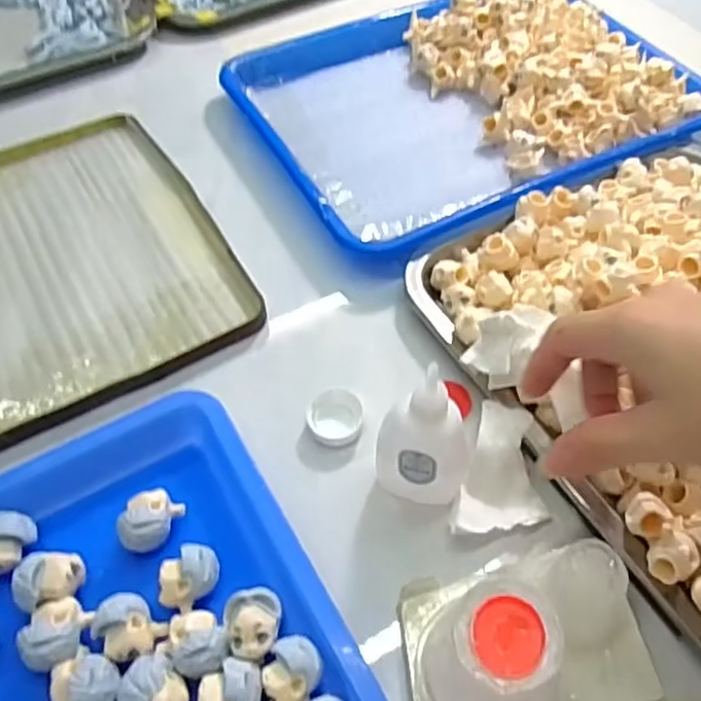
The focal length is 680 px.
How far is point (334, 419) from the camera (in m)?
0.36
